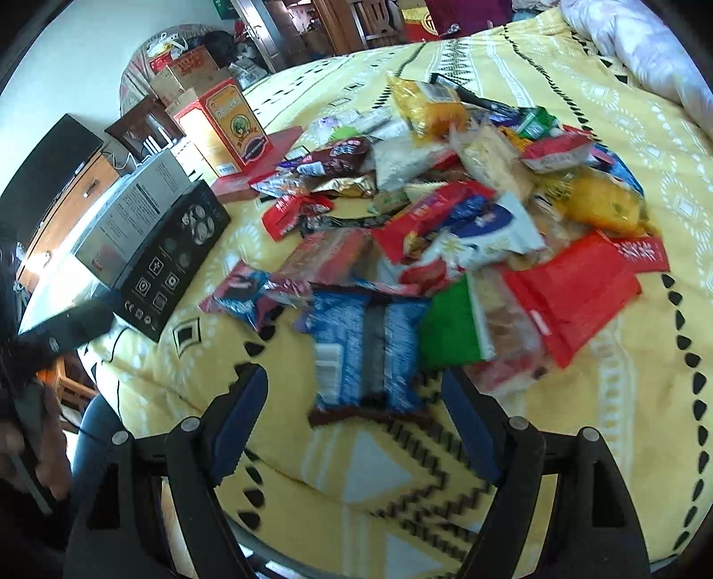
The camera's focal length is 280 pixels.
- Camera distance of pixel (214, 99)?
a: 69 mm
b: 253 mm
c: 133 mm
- b: 253 mm
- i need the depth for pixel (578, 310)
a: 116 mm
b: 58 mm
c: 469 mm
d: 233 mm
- a: 116 mm
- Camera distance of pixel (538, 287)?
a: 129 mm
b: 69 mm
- a: 129 mm
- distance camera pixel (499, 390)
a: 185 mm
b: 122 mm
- b: 122 mm
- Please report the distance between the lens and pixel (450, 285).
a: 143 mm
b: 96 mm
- a: 143 mm
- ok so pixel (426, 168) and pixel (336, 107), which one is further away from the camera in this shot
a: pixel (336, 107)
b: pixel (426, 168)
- a: pixel (336, 107)
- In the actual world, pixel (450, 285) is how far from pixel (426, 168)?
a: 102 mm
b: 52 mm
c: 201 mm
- a: 102 mm
